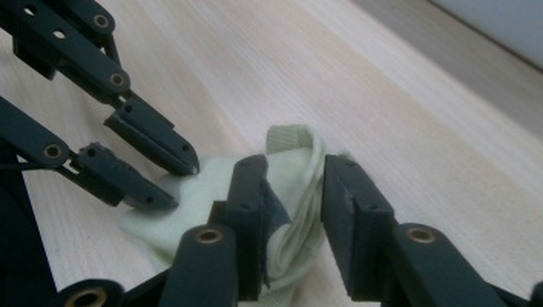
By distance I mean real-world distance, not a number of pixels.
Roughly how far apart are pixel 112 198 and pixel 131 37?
13.3 cm

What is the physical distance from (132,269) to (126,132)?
0.061 meters

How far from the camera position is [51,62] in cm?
12.7

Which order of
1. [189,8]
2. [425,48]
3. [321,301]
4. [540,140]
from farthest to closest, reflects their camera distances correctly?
1. [189,8]
2. [425,48]
3. [540,140]
4. [321,301]

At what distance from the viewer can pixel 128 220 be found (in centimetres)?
13.7

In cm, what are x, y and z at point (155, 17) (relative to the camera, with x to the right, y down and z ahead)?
(-7.9, -9.2, 22.5)

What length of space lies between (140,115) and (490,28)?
173 millimetres

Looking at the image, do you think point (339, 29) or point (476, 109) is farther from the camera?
point (339, 29)

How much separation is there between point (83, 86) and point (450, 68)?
0.175m

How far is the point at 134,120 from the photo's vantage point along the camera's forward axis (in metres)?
0.134

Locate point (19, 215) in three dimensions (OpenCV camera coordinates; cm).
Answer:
(-20.4, 5.0, 26.2)

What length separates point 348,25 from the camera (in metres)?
0.198

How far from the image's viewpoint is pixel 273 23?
207 mm

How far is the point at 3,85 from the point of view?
213 mm

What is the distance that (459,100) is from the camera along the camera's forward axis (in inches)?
6.51

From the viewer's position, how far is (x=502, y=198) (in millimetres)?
141

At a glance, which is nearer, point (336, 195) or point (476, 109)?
point (336, 195)
